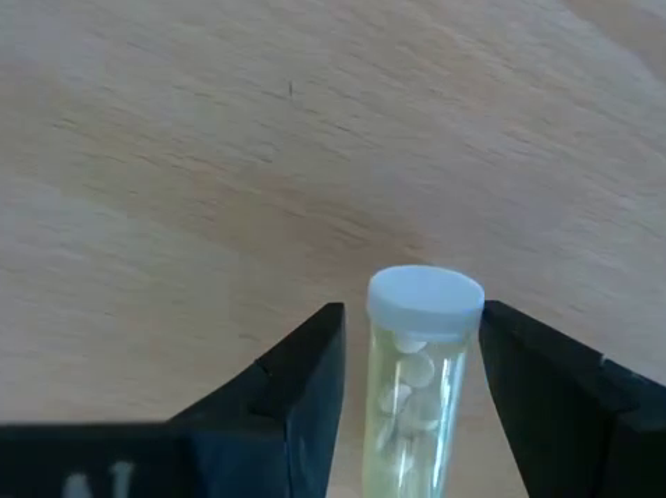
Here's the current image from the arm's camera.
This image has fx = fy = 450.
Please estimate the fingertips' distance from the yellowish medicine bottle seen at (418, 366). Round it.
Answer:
Estimated at 1 cm.
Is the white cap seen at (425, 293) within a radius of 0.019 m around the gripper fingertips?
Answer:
Yes
